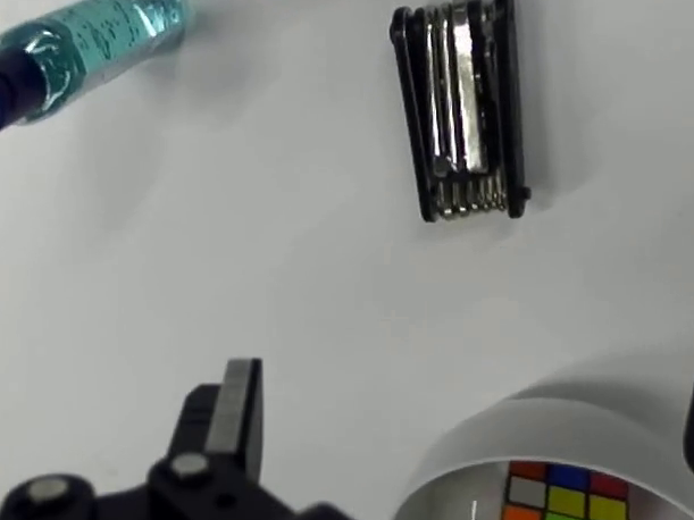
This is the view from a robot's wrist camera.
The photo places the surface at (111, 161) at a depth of 40.0 centimetres.
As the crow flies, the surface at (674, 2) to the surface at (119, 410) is 38.1 centimetres.
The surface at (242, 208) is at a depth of 39.0 centimetres.
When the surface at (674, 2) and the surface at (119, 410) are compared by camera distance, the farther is the surface at (119, 410).
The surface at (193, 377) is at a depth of 45.8 centimetres.
